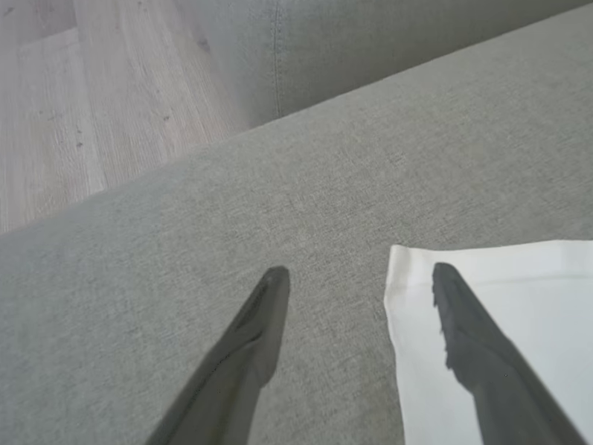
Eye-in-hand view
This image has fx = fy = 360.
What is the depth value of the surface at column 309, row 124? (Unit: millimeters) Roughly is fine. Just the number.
219
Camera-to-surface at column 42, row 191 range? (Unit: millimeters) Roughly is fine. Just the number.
694
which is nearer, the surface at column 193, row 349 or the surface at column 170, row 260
surface at column 193, row 349
